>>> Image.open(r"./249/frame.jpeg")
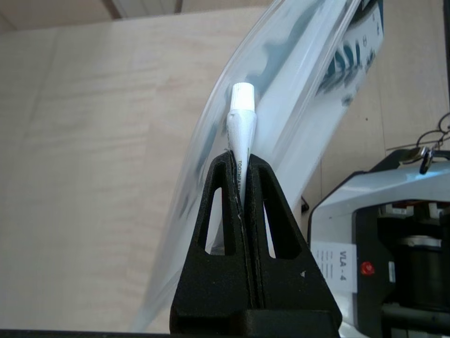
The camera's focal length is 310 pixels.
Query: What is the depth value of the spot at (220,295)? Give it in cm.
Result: 6.9
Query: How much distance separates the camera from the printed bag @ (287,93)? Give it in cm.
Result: 13.8
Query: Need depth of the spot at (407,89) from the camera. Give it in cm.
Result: 104.9
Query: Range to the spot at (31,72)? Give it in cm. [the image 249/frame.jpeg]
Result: 32.1
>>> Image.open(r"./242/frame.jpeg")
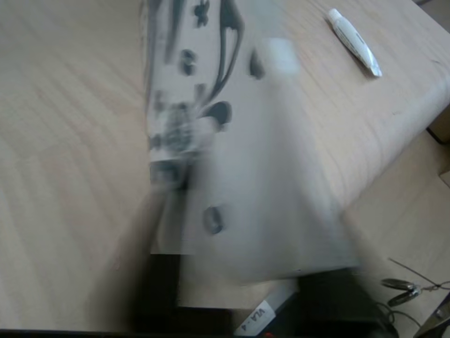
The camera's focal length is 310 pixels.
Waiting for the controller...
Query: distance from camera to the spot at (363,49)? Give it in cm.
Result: 25.9
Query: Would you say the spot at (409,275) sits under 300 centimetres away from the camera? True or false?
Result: True.
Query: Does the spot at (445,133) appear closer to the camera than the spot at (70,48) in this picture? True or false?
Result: False.
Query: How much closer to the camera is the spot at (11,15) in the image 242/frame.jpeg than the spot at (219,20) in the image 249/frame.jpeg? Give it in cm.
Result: 13.0
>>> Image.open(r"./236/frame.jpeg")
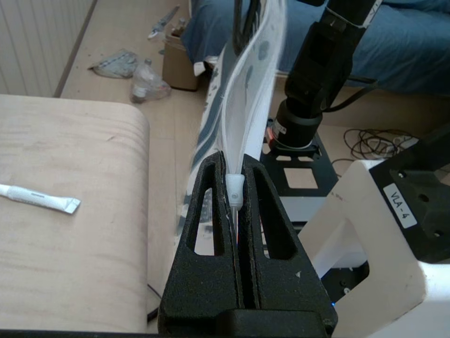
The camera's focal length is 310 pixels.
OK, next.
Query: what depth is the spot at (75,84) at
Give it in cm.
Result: 152.7
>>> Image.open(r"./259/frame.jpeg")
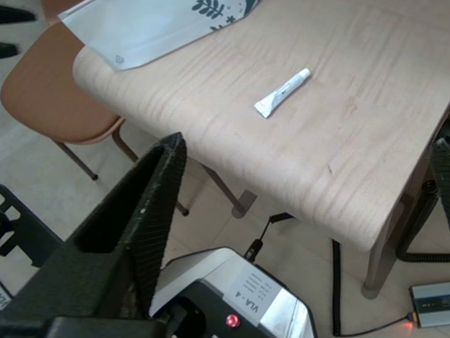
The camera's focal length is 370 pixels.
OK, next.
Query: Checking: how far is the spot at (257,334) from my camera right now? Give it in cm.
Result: 78.8
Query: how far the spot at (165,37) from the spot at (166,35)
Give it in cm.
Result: 0.3
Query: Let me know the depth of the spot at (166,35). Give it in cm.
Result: 47.8
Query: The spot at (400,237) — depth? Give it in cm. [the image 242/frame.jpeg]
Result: 116.6
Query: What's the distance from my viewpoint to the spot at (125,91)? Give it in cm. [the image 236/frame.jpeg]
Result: 158.5
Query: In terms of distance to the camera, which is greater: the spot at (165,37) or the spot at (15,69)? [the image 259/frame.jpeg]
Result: spot at (15,69)
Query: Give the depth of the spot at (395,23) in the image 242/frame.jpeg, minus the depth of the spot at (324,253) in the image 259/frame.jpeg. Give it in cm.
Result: -73.6
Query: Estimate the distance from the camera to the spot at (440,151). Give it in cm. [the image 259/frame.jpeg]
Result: 11.1
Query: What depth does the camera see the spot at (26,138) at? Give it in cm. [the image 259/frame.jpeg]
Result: 170.2
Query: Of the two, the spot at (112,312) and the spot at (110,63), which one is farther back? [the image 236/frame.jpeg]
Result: spot at (110,63)
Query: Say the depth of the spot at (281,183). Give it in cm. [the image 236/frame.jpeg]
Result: 56.5
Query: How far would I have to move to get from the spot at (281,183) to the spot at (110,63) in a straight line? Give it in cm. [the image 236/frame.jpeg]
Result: 147.5
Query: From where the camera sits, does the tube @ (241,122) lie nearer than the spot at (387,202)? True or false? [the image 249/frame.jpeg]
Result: True.
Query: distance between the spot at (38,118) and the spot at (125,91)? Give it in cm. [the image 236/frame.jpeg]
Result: 133.0
